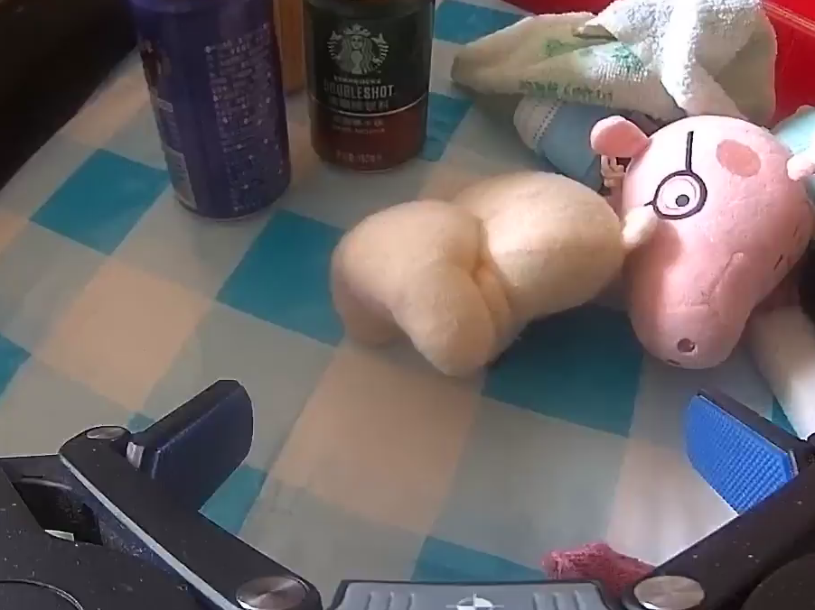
1. Picture this frame reflected across its vertical center line. On which side of the cream plush located at (453, 275), left or right, does the pink pig plush located at (734, 222) land?
left
2. If the cream plush located at (453, 275) were mistakenly moved to exactly where the pink pig plush located at (734, 222) is, would it shift to the left or right?
right
